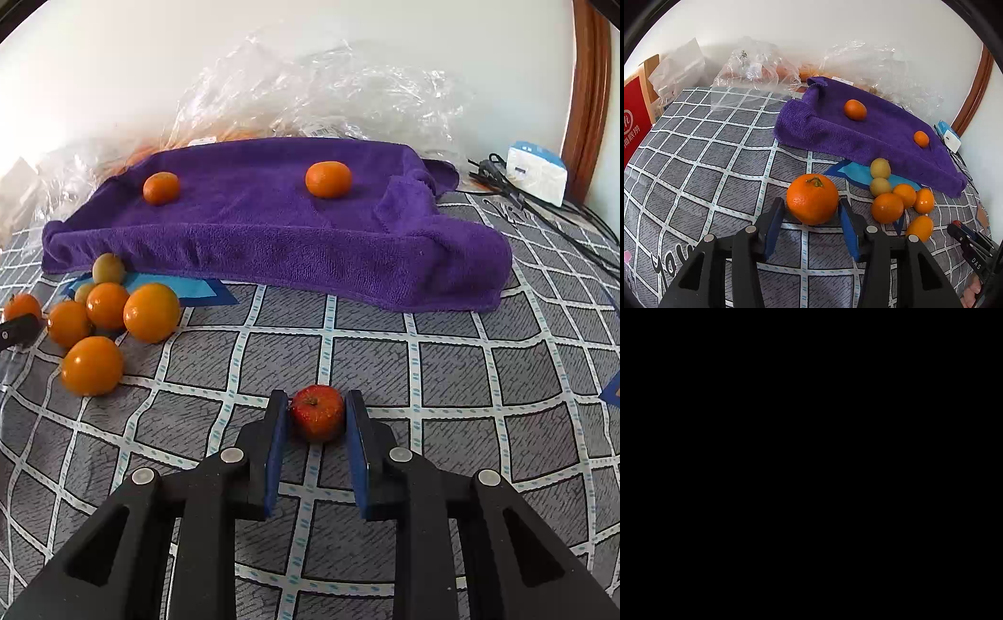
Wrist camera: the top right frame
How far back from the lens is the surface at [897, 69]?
Approximately 32.6 cm.

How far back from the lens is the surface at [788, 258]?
Approximately 9.2 cm.

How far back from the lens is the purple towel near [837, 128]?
Approximately 15.4 cm.

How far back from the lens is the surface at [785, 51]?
Approximately 34.1 cm.

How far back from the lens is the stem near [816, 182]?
Approximately 10.8 cm.

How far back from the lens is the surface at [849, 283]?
Approximately 8.3 cm.

